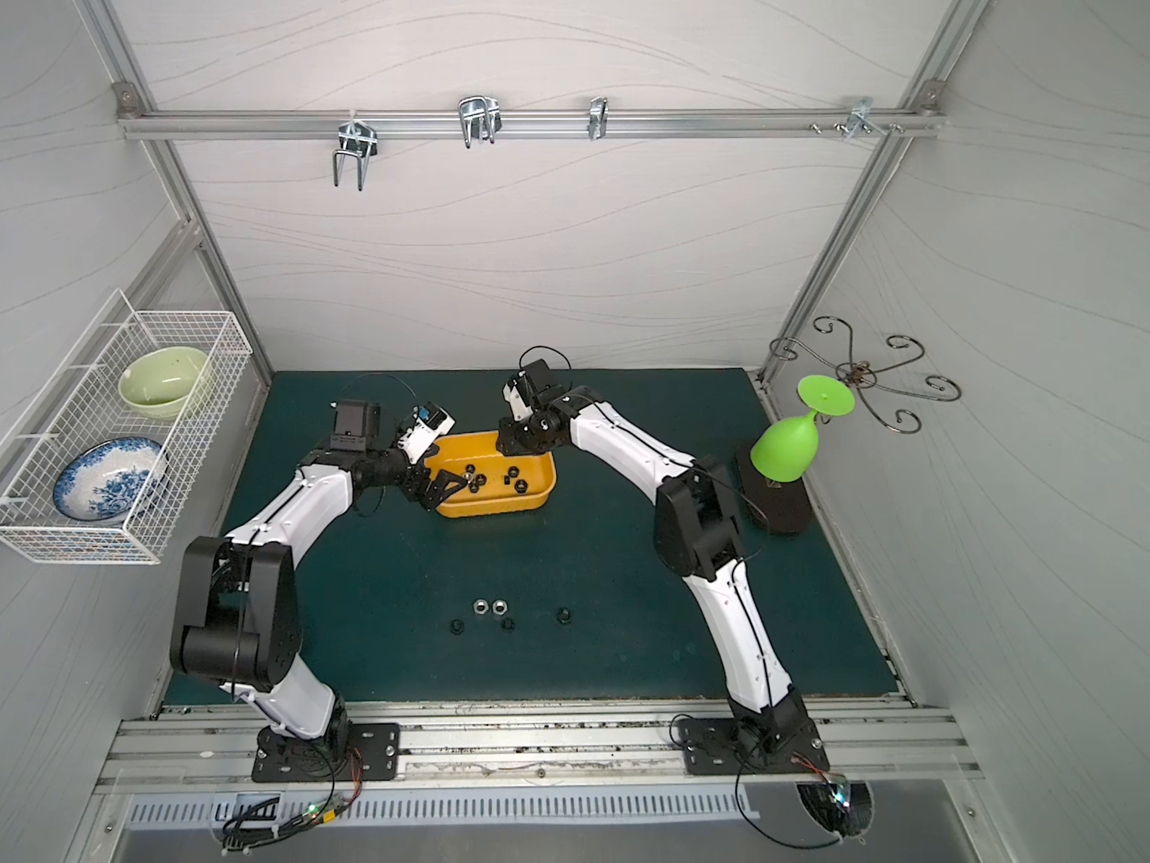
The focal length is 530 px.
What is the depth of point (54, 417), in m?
0.63
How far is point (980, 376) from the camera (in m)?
0.73
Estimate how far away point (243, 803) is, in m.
0.73
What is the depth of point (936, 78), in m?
0.78
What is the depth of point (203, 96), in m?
0.81
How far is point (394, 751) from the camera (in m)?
0.75
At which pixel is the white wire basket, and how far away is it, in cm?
(108, 459), 64.9 cm
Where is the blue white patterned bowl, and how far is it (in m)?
(109, 482), 0.655 m
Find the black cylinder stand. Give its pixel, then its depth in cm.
(793, 506), 99.8 cm
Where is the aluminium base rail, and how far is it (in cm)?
(445, 743), 76.4 cm
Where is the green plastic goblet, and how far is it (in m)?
(785, 450), 0.803 m
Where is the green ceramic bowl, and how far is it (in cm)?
(157, 383), 73.2 cm
